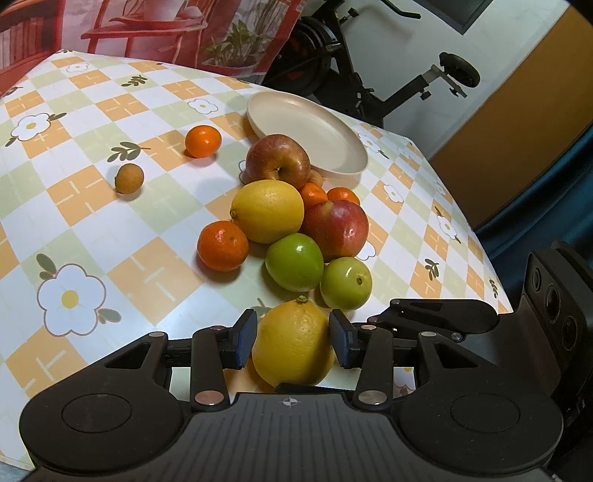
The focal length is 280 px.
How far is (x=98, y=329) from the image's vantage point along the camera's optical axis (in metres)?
0.15

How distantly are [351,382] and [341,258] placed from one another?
10.9 cm

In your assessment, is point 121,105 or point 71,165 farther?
point 121,105

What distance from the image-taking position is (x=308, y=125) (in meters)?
0.42

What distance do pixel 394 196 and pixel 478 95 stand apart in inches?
49.15

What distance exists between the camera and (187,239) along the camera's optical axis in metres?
0.22

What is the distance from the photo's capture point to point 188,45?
719 millimetres

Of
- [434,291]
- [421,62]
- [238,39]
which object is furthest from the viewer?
[421,62]

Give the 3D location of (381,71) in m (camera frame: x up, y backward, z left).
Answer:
(0.999, -1.240, -0.501)

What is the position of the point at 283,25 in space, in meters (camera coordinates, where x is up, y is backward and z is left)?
(1.033, -0.950, 0.037)

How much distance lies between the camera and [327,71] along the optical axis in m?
1.17

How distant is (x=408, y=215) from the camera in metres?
0.41

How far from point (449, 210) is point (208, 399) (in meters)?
0.61

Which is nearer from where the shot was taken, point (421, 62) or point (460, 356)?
point (460, 356)

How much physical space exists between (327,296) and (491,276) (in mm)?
451

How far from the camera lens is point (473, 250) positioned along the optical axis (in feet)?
1.57

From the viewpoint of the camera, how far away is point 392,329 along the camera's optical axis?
181mm

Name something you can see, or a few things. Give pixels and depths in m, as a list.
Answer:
- tangerine [203, 141]: 0.259 m
- beige plate [307, 125]: 0.417 m
- small brown fruit [128, 179]: 0.202 m
- checked floral tabletop [74, 230]: 0.175 m
